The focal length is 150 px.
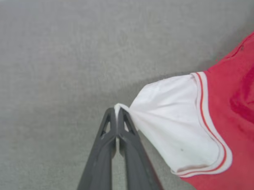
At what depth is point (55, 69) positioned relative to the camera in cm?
21.9

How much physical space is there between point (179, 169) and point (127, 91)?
0.118m

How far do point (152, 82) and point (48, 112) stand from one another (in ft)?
0.495

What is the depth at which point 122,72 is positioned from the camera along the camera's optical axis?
0.723 feet

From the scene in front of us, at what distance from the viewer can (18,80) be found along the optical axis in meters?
0.213

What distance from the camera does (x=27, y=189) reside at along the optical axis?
0.175 metres

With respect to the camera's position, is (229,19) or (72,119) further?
(229,19)

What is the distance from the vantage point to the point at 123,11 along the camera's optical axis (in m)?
0.259

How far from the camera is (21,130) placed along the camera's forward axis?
19.2 centimetres

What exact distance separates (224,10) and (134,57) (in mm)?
190

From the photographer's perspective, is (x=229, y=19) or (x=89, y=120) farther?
(x=229, y=19)

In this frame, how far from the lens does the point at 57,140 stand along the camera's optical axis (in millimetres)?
190

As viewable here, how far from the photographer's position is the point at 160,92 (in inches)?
7.94

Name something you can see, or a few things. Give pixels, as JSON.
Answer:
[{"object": "white sleeve", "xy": [176, 121]}]

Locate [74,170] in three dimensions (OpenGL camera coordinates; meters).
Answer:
(-0.065, -0.093, -0.183)

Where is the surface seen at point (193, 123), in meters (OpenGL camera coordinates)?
(0.081, -0.035, -0.193)

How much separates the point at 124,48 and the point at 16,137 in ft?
0.652
